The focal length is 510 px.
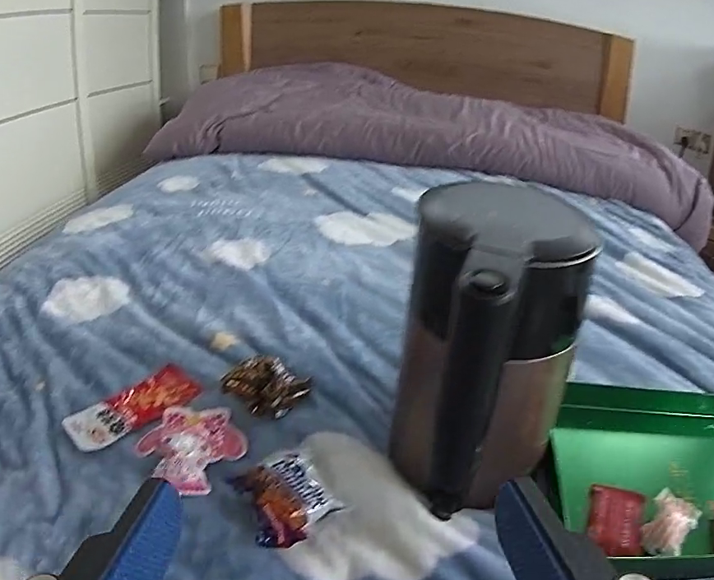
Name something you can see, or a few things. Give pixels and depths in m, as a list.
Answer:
- brown crinkled wrapper (267, 383): 0.449 m
- dark blue-and-orange packet (292, 494): 0.350 m
- pink character-shaped packet (192, 447): 0.409 m
- green tray (642, 447): 0.438 m
- red-and-white packet (130, 419): 0.443 m
- dark electric kettle (488, 348): 0.252 m

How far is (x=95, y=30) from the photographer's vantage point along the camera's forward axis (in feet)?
4.47

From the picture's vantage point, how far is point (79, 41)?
4.181ft

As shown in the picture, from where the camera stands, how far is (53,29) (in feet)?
3.78

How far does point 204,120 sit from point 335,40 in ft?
2.22

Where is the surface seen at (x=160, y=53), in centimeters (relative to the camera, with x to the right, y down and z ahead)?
(-80.9, -102.6, 186.9)

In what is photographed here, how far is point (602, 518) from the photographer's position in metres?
0.36

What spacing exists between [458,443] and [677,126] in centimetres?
199.6

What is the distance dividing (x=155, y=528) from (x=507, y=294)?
0.643 ft

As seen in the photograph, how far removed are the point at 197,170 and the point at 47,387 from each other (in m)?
0.86

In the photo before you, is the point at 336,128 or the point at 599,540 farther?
the point at 336,128

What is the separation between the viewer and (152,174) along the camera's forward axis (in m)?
1.26

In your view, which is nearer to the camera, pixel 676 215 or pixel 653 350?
pixel 653 350

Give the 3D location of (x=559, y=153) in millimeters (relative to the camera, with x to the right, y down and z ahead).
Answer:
(528, -366, 1221)

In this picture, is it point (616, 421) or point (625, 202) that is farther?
point (625, 202)

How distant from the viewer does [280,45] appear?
177.5 cm

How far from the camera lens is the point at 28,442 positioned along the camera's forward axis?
15.93 inches

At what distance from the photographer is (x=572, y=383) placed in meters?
0.49
